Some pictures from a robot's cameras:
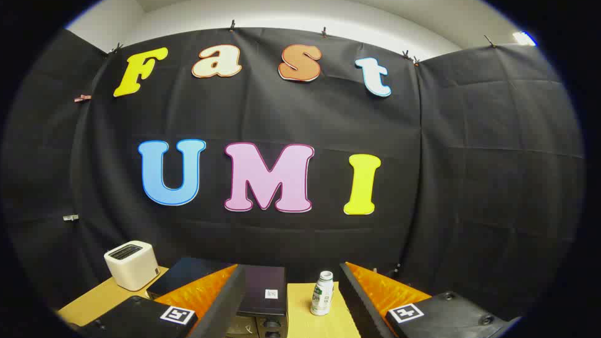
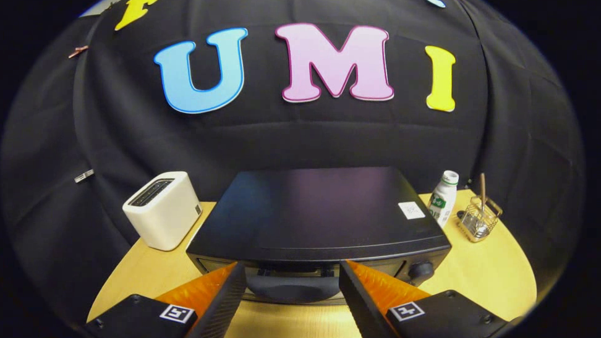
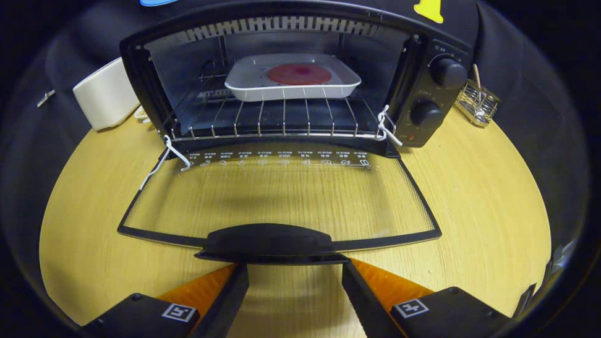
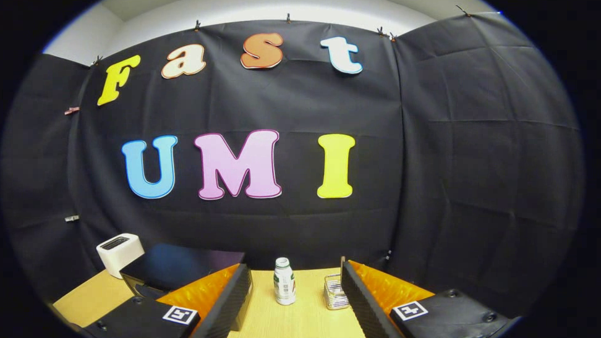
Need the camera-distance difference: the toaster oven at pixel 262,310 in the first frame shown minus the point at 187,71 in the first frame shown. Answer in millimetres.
-468

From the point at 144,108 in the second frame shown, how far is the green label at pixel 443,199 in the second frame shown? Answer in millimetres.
960

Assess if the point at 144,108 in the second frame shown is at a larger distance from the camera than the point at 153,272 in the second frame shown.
yes

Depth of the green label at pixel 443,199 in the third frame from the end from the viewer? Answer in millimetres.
356

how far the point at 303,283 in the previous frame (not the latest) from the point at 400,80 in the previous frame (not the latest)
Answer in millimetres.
235

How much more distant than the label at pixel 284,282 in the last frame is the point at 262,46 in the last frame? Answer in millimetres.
379

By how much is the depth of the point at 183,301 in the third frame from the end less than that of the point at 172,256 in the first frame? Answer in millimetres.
646

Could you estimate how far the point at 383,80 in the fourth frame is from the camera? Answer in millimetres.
987

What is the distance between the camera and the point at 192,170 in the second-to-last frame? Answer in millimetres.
223

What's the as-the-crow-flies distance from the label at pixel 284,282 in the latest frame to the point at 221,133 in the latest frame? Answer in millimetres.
722

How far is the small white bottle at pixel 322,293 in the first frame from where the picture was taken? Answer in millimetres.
470

